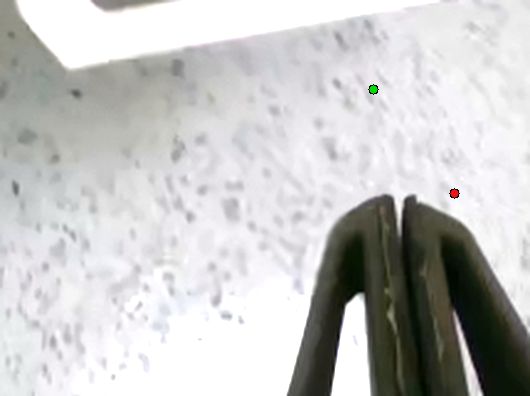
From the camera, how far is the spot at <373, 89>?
About 26.2 centimetres.
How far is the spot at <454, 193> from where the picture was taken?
It's 27.2 centimetres away.
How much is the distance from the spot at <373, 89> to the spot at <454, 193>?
roughly 4.6 centimetres
